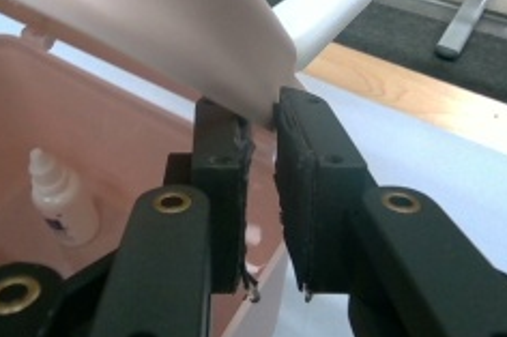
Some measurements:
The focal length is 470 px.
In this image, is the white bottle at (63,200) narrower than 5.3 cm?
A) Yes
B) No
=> A) Yes
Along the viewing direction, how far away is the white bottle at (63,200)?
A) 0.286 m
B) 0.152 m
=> A) 0.286 m
